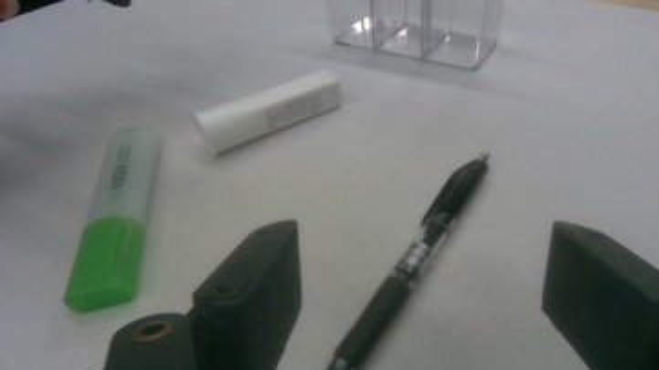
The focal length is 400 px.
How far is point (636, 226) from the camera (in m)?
0.185
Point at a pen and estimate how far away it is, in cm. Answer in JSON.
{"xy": [356, 347], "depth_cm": 14.1}
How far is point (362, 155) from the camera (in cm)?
22.9
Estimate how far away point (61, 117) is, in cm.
26.8
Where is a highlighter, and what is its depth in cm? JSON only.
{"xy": [108, 257], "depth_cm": 16.8}
